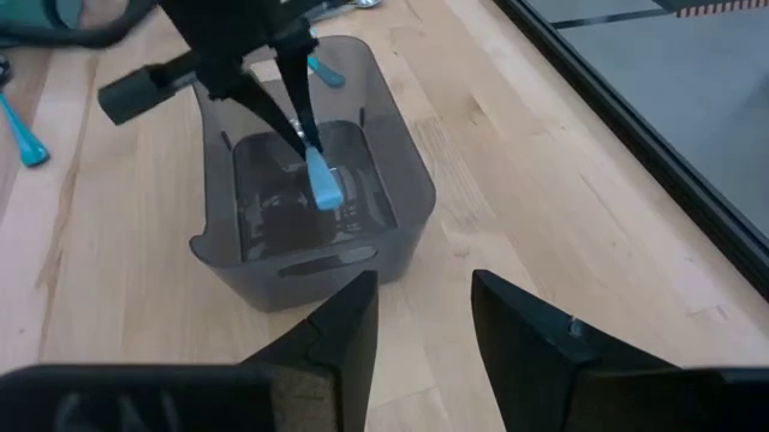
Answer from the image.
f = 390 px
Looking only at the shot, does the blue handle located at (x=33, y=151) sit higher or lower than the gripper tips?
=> higher
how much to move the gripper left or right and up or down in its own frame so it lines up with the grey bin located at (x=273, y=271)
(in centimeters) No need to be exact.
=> left by 7 cm, down by 5 cm
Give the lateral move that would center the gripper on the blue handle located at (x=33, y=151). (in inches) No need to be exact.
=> left by 12 in
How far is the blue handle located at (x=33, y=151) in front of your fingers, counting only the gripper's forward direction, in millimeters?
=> 234 mm
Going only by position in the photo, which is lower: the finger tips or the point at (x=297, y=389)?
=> the point at (x=297, y=389)
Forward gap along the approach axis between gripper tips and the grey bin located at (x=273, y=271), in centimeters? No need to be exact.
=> 9 cm
